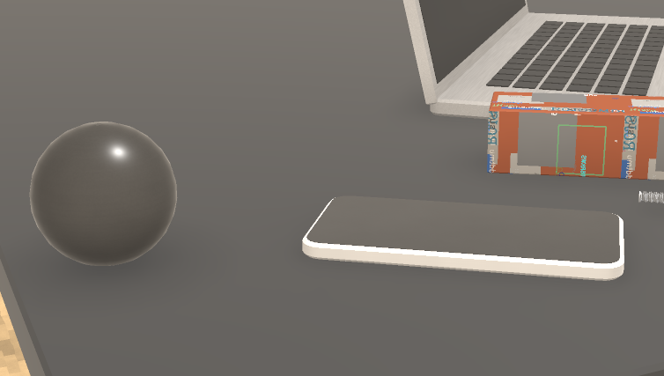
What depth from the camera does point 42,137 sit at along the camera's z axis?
2.382 feet

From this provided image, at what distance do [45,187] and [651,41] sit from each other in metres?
0.604

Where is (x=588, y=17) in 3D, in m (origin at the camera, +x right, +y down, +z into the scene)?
(0.243, -0.162, 1.044)

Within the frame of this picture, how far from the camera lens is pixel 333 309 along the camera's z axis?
46.8 cm

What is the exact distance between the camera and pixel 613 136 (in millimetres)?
618

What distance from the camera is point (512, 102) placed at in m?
0.641

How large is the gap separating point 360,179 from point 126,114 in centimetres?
22.2

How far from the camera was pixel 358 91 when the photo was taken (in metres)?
0.833

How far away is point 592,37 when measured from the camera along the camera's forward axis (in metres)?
0.946

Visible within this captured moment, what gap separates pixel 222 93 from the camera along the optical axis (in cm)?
83.2

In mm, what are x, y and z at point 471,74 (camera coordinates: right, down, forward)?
(104, -85, 826)

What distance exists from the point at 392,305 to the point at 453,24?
395 mm

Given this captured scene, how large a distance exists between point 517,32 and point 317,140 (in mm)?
339

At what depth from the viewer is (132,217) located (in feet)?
1.594

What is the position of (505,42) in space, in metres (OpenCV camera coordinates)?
(0.148, -0.123, 0.936)

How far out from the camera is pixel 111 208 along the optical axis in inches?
18.93

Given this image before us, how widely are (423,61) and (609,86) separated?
13.8 centimetres
